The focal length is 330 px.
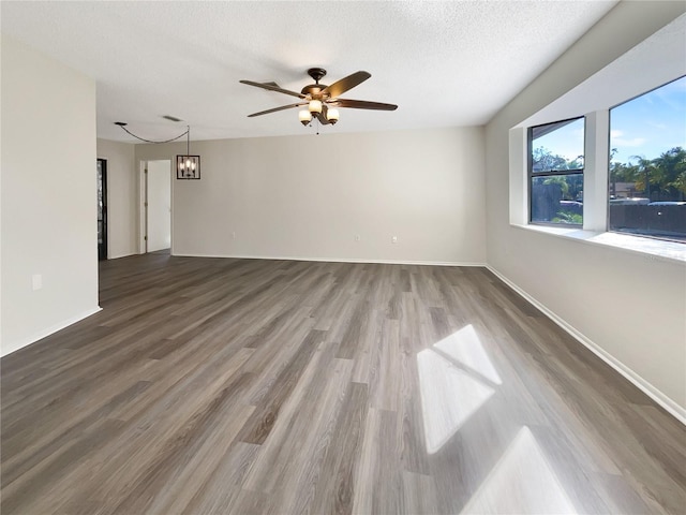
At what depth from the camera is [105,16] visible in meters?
2.46

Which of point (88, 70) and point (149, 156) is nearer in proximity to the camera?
point (88, 70)

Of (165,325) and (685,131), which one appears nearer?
(685,131)

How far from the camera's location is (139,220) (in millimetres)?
7828

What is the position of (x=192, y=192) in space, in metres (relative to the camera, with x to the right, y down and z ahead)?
(-3.36, -1.45, 7.45)

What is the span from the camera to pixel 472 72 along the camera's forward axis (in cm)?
349

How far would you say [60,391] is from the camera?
205 centimetres

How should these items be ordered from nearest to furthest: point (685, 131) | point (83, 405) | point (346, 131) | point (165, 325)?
point (83, 405) → point (685, 131) → point (165, 325) → point (346, 131)

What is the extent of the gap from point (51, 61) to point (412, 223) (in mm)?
5385

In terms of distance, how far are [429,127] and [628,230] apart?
13.0ft

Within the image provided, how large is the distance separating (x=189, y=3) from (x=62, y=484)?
2.83m

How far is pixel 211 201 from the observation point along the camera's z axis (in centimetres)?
738

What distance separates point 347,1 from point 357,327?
257 cm

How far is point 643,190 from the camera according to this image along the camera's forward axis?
271 cm

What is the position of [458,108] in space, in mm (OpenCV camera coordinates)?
(1691, -2179, 4895)

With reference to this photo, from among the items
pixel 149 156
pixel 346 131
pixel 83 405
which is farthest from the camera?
pixel 149 156

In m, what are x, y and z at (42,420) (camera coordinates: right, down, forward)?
(-1.59, 0.86, 1.76)

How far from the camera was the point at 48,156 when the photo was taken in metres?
2.99

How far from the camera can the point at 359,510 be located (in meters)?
1.23

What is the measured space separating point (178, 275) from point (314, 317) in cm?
322

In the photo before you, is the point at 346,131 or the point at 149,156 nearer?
the point at 346,131

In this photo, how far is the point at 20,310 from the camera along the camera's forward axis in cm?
277

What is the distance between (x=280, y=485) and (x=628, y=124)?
3.73m
